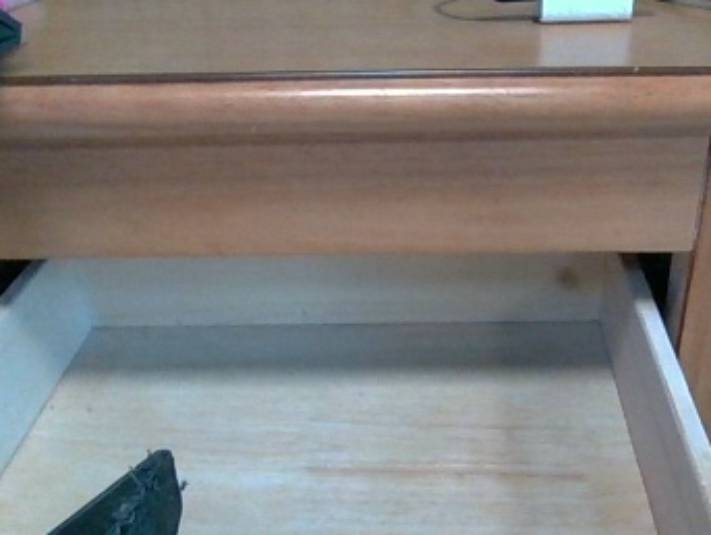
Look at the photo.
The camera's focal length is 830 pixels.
Depth ordering question: the spot at pixel x=577, y=156 in front of the spot at pixel x=110, y=504 relative to the camera?
no

Depth ordering question: the spot at pixel x=220, y=463 in front of the spot at pixel x=558, y=135 relative to the camera?
no

Depth ordering question: the spot at pixel x=295, y=365 in front of the spot at pixel x=701, y=231 relative to the camera?
no

i need the depth for the spot at pixel x=293, y=200
[centimeters] Reply in plain English.
Approximately 38.3 centimetres.

